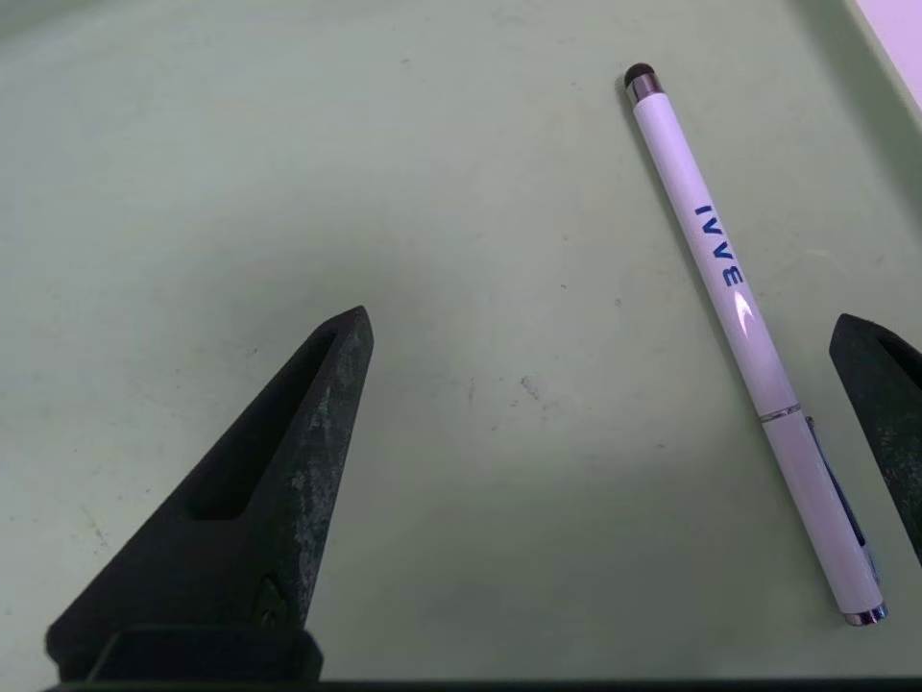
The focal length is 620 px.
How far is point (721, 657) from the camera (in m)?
0.137
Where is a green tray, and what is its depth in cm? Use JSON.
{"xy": [227, 145], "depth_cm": 16.6}
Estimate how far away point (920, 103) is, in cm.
15.6
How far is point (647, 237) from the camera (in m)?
0.154
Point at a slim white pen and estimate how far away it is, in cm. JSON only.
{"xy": [745, 318], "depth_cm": 14.2}
